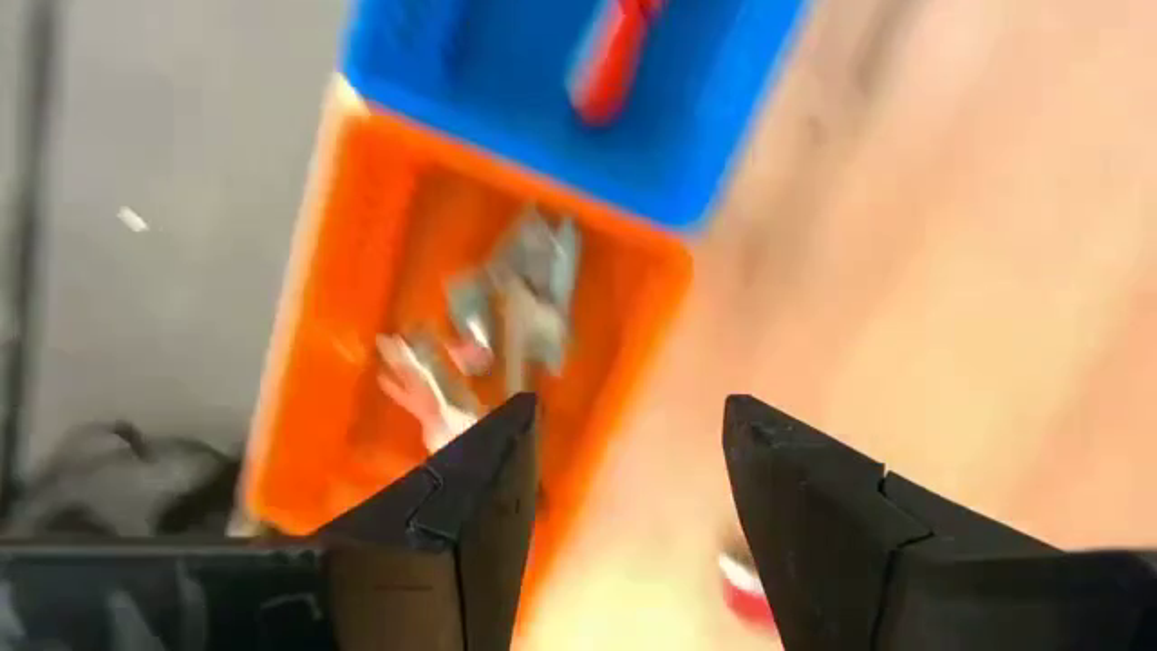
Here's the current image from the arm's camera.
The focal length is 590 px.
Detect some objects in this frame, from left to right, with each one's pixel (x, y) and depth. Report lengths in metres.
orange plastic bin: [395, 210]; 0.198 m
gray metal part: [467, 299]; 0.222 m
blue plastic bin: [490, 75]; 0.202 m
gray metal part: [566, 266]; 0.214 m
red screwdriver: [602, 75]; 0.186 m
red and white object: [743, 594]; 0.232 m

